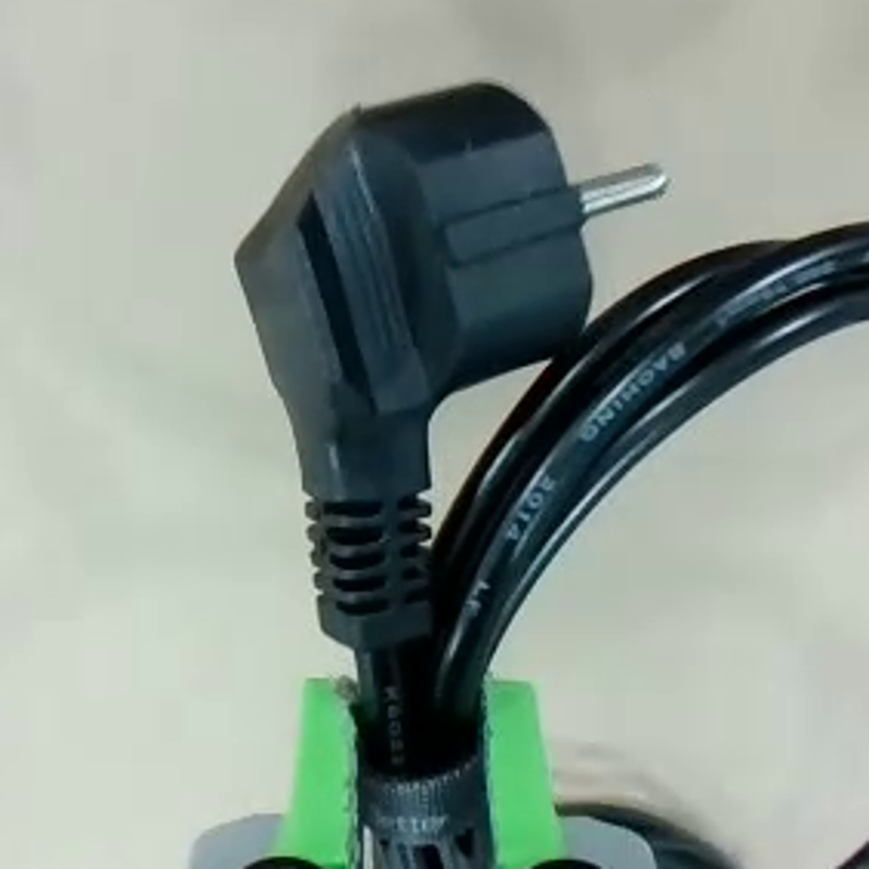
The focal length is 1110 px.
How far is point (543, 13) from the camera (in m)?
0.267
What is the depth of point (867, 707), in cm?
32.8
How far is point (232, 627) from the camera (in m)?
0.303
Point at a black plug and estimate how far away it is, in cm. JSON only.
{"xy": [417, 263], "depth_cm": 11.7}
